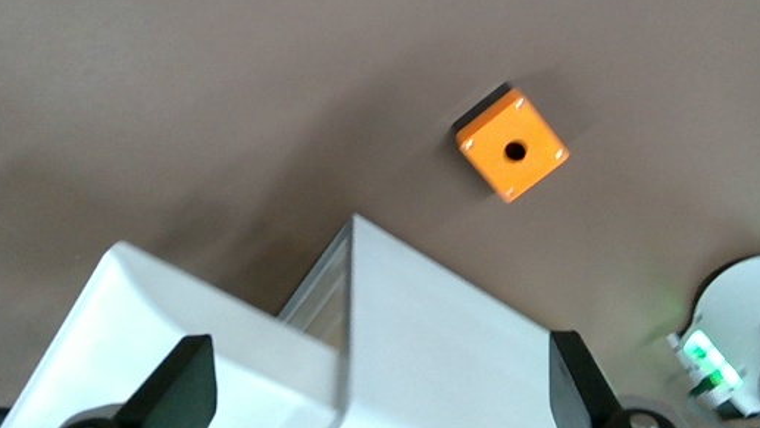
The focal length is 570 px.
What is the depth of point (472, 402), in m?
0.424
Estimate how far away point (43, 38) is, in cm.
52.0
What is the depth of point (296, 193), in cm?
58.9
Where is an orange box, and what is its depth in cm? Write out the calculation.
Pixel: (512, 147)
Edges: (477, 168), (541, 117)
Size in pixels = √((541 - 477)² + (168 - 117)²) = 82 px
Actual size ≈ 7.5 cm
Depth = focal length · actual size / size in pixels = 570 · 7.5 / 82 = 52.1 cm
